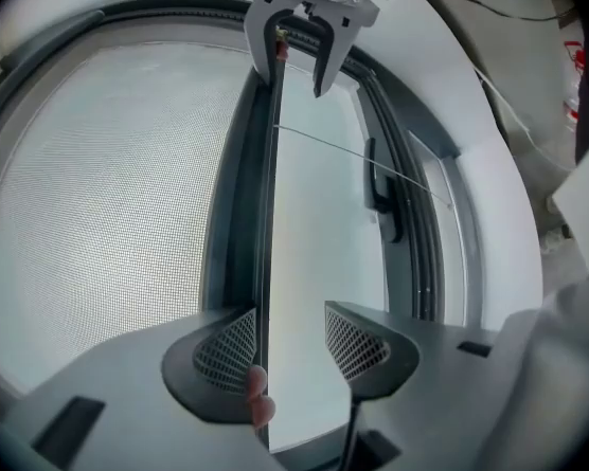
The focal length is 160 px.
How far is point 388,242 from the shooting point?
0.800 ft

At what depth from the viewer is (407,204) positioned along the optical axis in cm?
23.0

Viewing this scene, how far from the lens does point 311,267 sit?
194mm

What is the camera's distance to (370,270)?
0.770ft

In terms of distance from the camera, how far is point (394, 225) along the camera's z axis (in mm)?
230

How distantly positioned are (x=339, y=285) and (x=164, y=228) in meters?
0.217

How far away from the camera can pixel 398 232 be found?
229mm

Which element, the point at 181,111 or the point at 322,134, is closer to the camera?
the point at 181,111

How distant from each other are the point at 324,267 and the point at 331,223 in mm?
61

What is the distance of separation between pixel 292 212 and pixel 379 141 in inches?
10.08

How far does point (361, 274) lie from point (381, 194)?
0.134 metres

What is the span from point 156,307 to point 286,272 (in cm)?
14.1

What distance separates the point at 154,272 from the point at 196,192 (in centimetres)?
9.5

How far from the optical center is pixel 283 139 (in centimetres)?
21.4

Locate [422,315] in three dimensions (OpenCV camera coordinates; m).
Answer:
(0.191, 0.121, 0.190)

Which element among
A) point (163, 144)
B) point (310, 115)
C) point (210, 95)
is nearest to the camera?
point (163, 144)

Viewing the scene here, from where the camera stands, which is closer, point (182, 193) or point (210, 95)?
point (182, 193)

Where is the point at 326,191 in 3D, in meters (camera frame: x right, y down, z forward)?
(0.048, -0.065, 0.227)

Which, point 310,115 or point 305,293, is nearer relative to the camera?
point 305,293

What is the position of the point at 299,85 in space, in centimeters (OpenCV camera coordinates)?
(1.3, -32.4, 26.6)

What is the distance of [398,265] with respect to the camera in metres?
0.231

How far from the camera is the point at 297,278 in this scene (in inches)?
7.19

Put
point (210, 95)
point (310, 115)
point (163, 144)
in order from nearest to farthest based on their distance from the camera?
point (163, 144), point (210, 95), point (310, 115)
